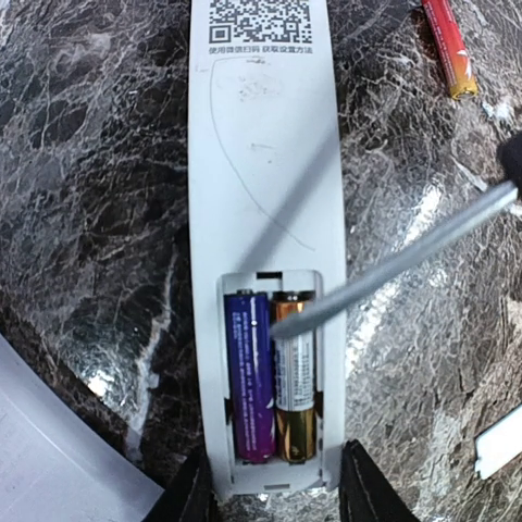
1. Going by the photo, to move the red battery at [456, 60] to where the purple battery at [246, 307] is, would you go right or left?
left
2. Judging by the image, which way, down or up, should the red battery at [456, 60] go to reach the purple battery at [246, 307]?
down
